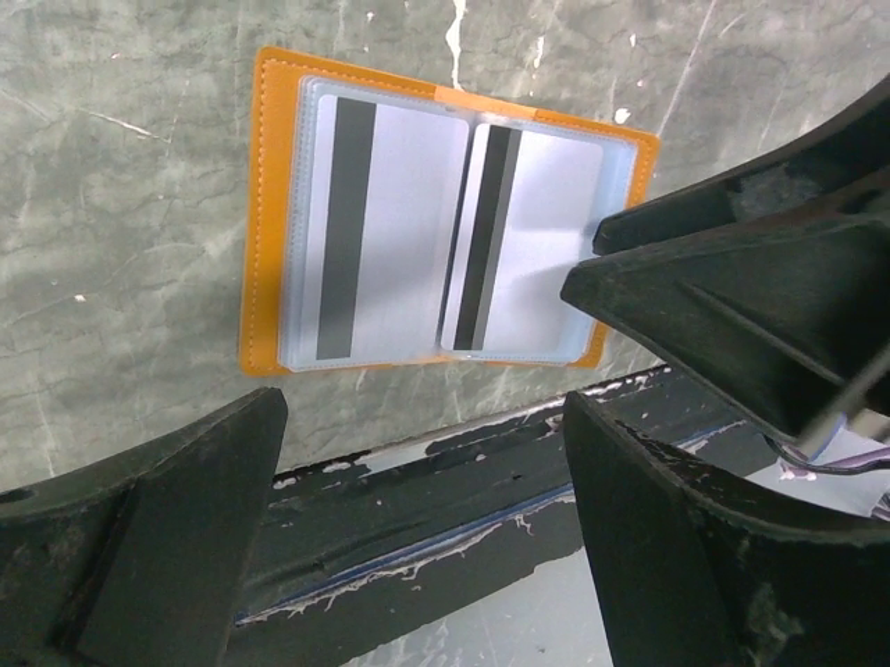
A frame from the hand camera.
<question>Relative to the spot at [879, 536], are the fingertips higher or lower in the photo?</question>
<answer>higher</answer>
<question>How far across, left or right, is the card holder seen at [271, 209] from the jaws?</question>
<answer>left by 2.2 in</answer>
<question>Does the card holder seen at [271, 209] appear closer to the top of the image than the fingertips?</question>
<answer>yes</answer>
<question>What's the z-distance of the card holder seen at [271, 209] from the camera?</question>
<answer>6.8 in</answer>
